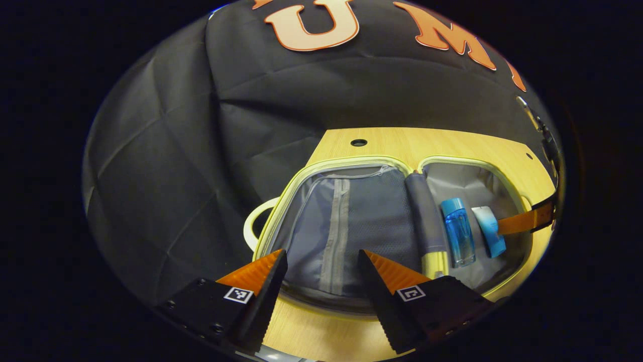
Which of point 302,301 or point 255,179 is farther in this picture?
point 255,179

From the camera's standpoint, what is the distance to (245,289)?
2.74 inches

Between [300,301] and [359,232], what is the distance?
0.141 meters

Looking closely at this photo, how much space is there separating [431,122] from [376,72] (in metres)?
0.310

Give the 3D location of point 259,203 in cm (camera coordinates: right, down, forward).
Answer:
(-33.9, 12.1, 83.2)

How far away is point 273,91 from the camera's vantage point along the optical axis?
1.646 feet

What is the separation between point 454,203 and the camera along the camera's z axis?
217 millimetres

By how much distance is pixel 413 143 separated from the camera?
1.559 ft

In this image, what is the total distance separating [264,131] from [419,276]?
73.1 cm

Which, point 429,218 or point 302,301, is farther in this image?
point 429,218

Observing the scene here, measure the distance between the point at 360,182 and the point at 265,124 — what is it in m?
0.531

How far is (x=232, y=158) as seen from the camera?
653 millimetres

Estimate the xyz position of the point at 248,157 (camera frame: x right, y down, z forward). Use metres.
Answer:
(-0.341, -0.140, 0.696)

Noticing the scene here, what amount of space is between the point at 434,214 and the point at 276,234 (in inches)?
8.87

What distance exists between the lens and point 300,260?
0.664 feet

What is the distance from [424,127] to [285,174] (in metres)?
0.685

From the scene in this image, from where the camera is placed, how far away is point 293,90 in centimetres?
49.9

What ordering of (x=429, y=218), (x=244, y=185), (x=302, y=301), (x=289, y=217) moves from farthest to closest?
(x=244, y=185)
(x=289, y=217)
(x=429, y=218)
(x=302, y=301)

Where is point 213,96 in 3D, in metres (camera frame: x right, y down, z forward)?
(-0.464, -0.426, 0.479)

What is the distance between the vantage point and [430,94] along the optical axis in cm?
38.3

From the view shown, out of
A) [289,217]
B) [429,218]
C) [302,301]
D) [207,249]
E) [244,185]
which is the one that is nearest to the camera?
[302,301]

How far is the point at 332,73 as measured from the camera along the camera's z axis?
41.9cm

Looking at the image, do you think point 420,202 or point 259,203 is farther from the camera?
point 259,203
